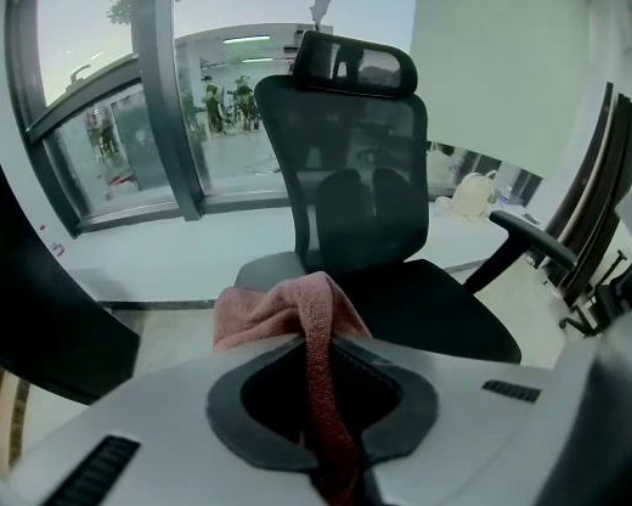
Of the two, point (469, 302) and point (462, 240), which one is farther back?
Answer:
Point (462, 240).
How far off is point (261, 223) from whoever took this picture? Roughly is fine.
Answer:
76 cm.
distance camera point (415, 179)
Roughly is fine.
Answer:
51 cm.
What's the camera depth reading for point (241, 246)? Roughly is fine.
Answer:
68 cm.
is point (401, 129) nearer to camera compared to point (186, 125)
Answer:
Yes.
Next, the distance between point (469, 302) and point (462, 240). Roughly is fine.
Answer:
54 cm.
